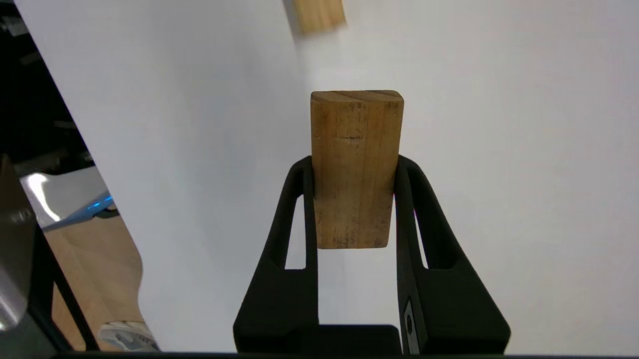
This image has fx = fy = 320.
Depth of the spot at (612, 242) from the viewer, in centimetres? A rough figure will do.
38 cm
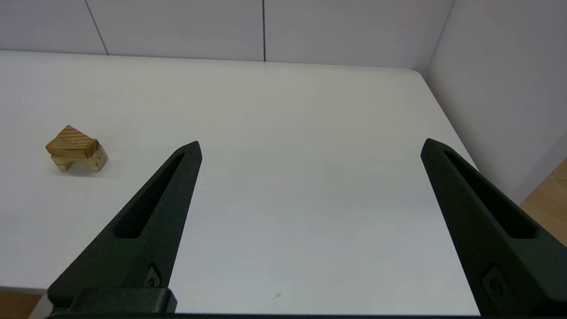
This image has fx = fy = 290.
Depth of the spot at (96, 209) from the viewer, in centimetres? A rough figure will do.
38 cm
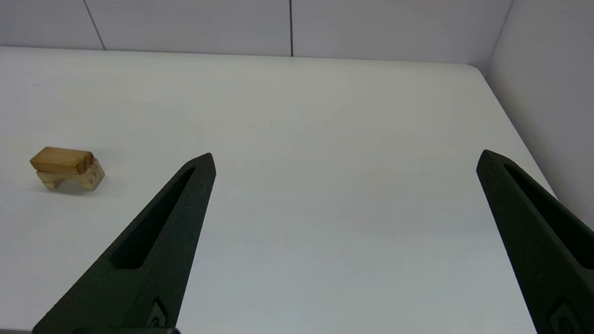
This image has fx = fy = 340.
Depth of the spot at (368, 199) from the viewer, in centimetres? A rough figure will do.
42 cm
